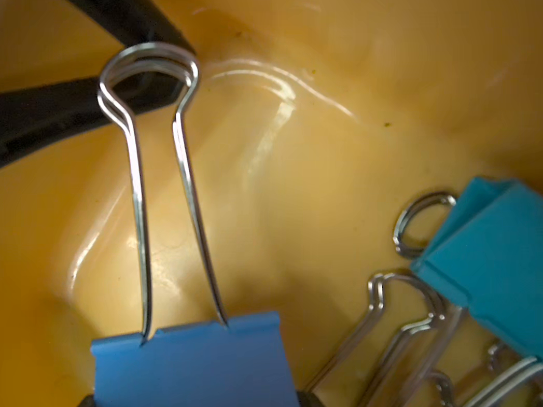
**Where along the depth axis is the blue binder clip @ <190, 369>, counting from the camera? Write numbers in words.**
four inches

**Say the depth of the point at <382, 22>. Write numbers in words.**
four inches

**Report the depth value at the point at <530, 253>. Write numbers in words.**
four inches

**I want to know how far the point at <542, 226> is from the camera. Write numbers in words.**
four inches

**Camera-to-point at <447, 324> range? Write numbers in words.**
five inches

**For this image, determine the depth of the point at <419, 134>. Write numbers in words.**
five inches

